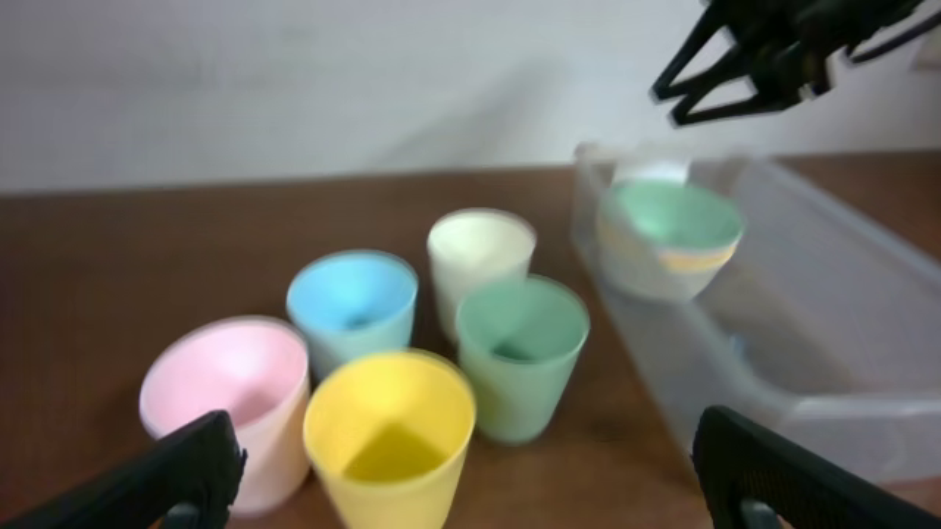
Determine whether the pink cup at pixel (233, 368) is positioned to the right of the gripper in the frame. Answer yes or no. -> no
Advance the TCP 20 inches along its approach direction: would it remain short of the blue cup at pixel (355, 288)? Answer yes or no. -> no
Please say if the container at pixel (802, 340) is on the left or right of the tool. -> right
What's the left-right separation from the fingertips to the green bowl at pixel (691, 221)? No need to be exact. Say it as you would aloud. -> eight inches to the right
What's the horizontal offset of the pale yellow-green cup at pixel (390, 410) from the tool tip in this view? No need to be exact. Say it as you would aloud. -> two inches to the left
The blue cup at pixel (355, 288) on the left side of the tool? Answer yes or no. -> yes
